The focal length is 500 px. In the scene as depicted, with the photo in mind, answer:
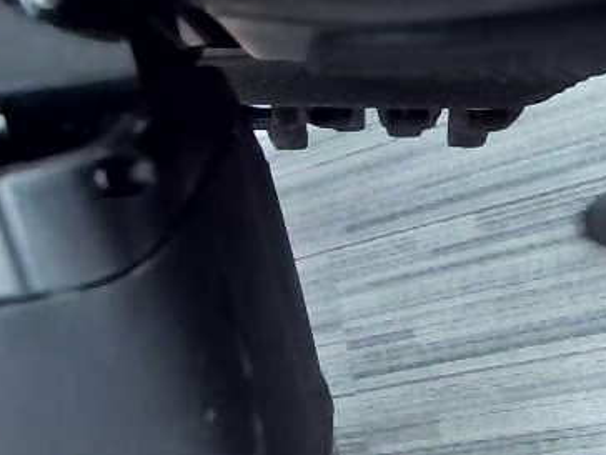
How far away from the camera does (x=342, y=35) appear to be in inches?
2.19

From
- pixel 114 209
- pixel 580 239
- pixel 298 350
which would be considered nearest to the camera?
pixel 114 209

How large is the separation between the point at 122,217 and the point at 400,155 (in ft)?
2.03

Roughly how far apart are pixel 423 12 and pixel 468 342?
0.58m

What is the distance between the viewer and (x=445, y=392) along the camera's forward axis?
58.2 cm

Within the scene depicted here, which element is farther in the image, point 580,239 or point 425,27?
point 580,239

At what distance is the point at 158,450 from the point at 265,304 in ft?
0.07

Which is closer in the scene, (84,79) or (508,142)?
(84,79)

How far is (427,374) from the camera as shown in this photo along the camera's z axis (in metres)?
0.59

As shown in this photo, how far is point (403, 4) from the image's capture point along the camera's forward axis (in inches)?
1.97

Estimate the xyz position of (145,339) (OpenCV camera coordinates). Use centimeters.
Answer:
(-1.7, 1.2, 5.6)

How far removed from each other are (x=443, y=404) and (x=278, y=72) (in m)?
0.59

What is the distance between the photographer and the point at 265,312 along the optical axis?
0.07m

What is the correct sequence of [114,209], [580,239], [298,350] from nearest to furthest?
1. [114,209]
2. [298,350]
3. [580,239]

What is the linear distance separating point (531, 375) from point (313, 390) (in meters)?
0.54

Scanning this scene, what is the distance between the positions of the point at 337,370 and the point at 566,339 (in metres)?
0.27

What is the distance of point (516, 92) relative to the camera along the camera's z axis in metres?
0.08

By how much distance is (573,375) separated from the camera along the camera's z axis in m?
0.53

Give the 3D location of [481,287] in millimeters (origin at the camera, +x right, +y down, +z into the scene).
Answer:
(210, 71, 582)

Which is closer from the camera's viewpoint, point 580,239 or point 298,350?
point 298,350

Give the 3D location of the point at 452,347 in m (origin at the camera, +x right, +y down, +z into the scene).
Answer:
(0.176, 0.142, 0.586)

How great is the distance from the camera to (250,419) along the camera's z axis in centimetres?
6.6

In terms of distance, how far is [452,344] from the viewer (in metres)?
0.59
